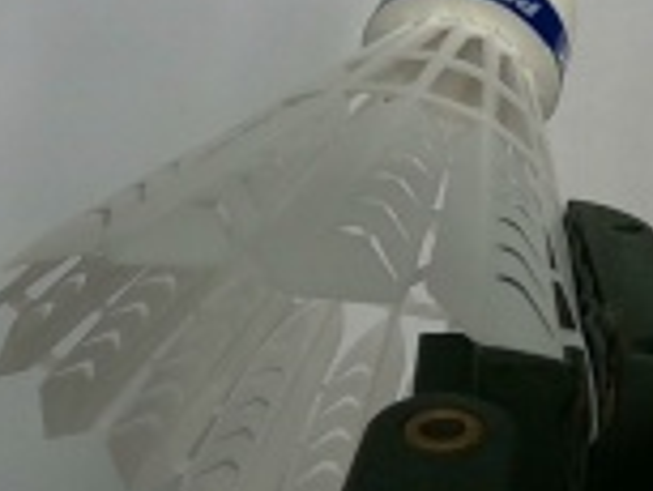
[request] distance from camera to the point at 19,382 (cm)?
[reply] About 25.2 cm.
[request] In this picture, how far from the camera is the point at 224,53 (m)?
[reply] It's about 0.260 m away.
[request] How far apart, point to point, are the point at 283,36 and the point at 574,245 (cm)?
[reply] approx 16.0 cm
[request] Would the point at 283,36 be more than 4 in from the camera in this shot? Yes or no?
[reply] Yes
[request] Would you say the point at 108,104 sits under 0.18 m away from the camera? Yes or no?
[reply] No
